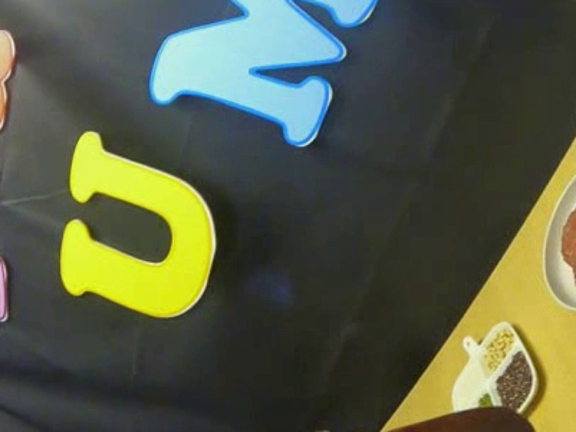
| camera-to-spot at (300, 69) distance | 67.9 centimeters |
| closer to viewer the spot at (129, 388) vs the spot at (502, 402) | the spot at (502, 402) |
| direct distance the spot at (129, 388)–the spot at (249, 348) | 32.8 centimeters |
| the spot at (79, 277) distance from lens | 85.9 centimeters |
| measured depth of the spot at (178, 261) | 80.2 centimeters |
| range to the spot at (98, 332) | 89.3 centimeters |
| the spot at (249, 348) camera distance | 84.1 centimeters |
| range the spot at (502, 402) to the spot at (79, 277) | 79.5 centimeters |
